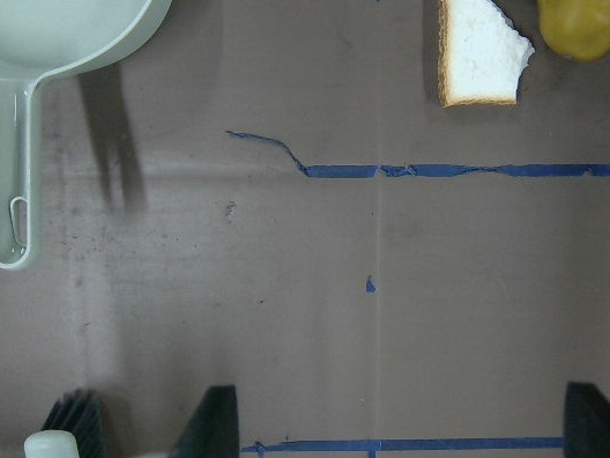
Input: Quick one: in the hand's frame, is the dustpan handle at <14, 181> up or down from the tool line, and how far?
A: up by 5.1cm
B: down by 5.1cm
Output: A
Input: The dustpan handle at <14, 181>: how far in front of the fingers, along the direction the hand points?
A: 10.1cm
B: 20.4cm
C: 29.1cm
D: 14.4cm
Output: B
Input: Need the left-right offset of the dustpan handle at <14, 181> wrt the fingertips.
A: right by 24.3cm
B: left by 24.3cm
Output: B
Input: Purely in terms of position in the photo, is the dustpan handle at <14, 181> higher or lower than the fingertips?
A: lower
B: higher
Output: B
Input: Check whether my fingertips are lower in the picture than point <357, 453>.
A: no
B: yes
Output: A
